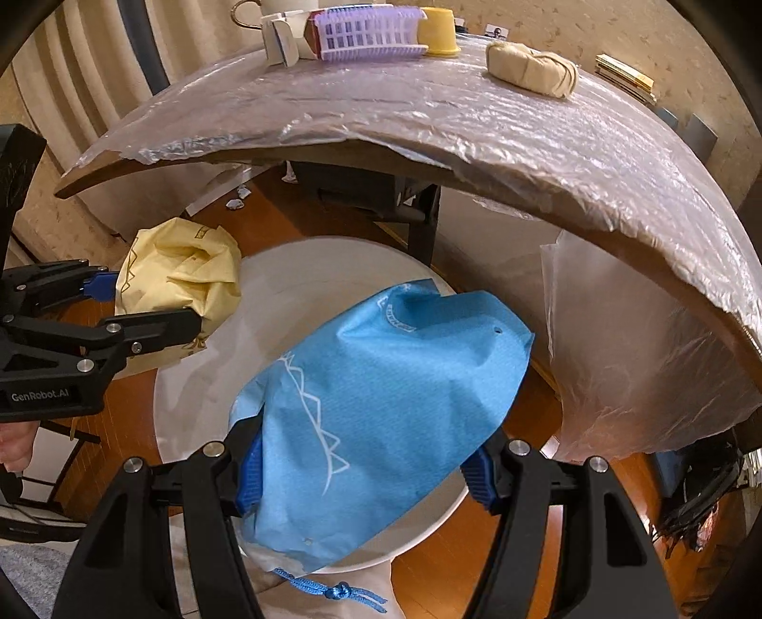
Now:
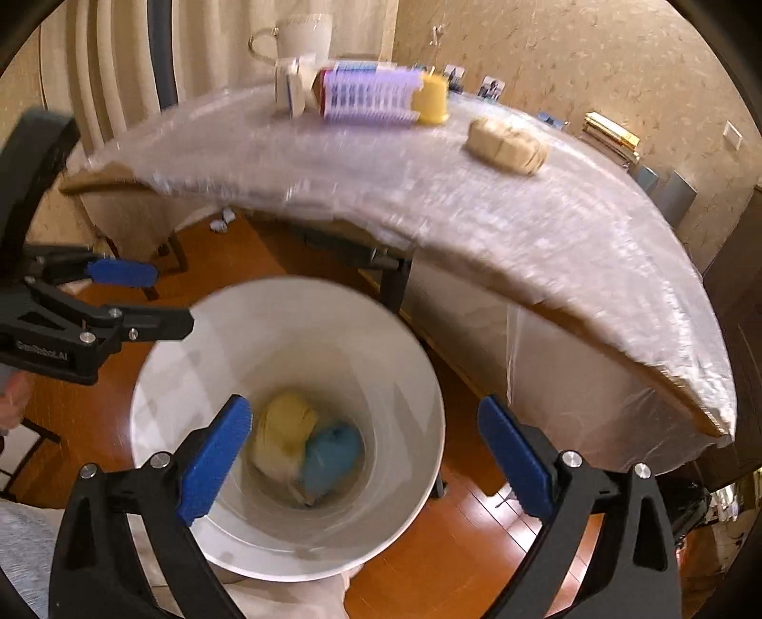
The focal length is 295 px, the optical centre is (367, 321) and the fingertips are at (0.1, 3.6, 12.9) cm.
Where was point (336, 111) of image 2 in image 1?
[335, 52]
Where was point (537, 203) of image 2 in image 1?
[579, 126]
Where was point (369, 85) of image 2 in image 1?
[367, 20]
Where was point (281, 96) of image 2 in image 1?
[272, 50]
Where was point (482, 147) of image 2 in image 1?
[506, 70]
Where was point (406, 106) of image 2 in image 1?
[412, 40]
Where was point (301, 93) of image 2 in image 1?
[292, 41]
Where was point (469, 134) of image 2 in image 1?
[488, 59]
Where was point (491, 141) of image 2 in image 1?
[515, 62]
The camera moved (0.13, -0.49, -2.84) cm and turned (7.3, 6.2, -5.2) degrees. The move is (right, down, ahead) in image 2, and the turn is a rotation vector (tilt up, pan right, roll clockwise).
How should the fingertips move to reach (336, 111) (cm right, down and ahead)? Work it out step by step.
In image 1: (335, 52)
Lens distortion: too large to triangulate
Depth ≈ 17.8 cm
Right of the camera ≈ -2.3 cm
Down from the camera ≈ -15.6 cm
From the fingertips = (right, down, depth) - fingertips = (-2.3, -15.6, 17.8) - (0.1, 3.6, 12.9) = (-2.4, -19.2, 4.9) cm
Is that point where the fingertips would close? no
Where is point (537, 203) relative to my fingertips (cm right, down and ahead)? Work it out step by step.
In image 1: (579, 126)
Lens distortion: too large to triangulate
Depth ≈ 14.7 cm
Right of the camera ≈ 10.4 cm
Down from the camera ≈ -7.2 cm
From the fingertips = (right, down, depth) - fingertips = (10.4, -7.2, 14.7) - (0.1, 3.6, 12.9) = (10.3, -10.8, 1.8) cm
Is that point where the fingertips would close? no
